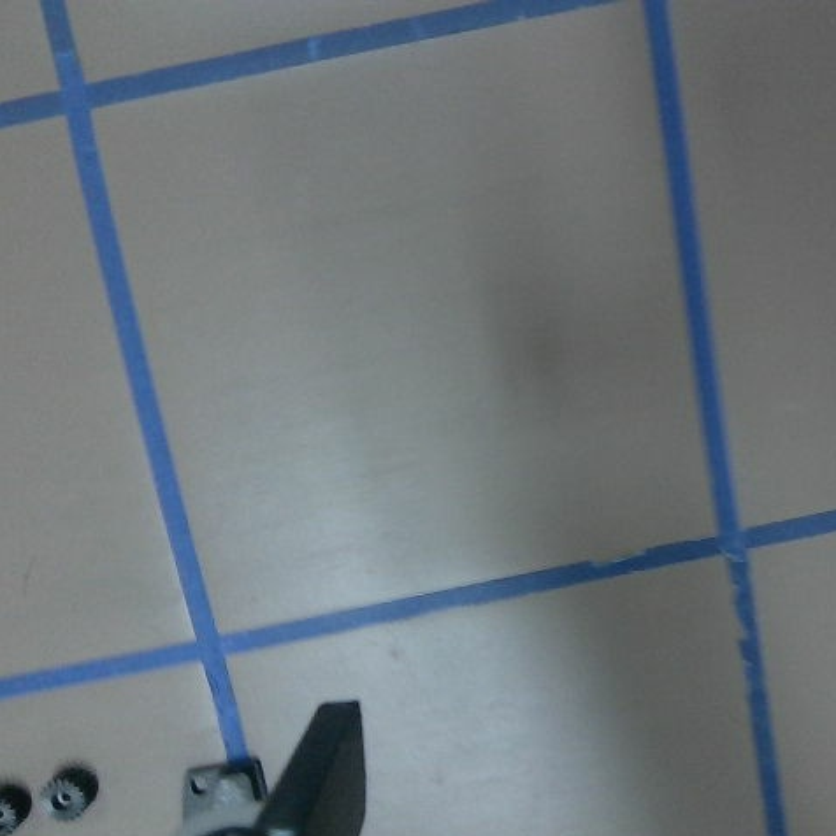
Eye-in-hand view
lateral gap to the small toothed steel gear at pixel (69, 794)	left 225 mm
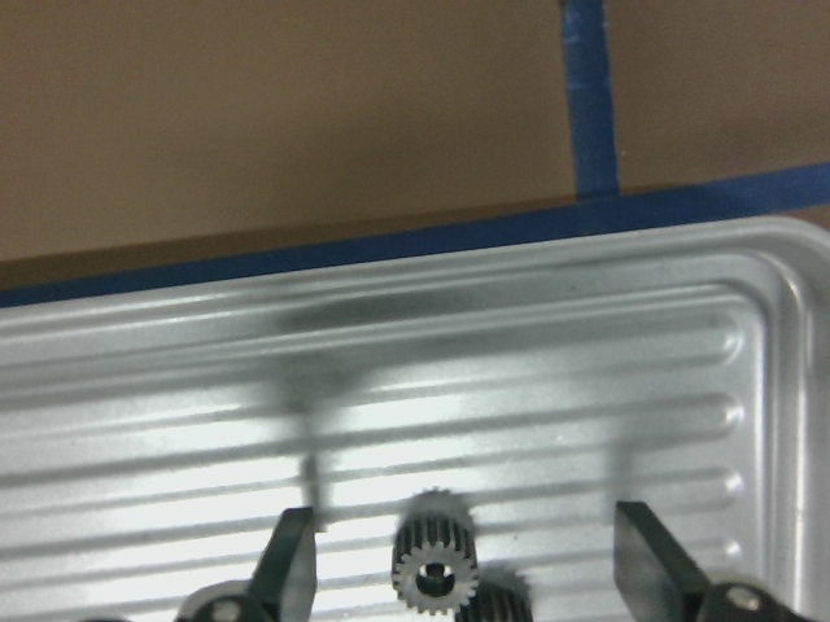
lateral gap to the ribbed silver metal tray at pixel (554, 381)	right 21 mm
